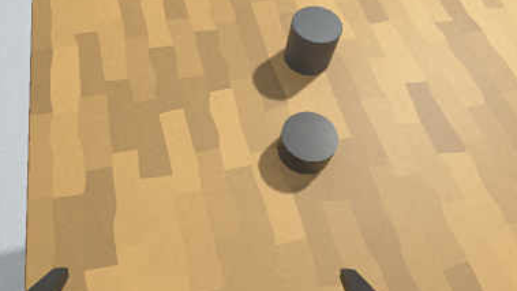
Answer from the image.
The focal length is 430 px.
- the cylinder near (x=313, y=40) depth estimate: 0.37m.
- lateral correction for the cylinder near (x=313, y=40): 0.08m to the right.
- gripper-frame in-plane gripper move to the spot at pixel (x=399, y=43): 0.18m to the right / 0.05m up.
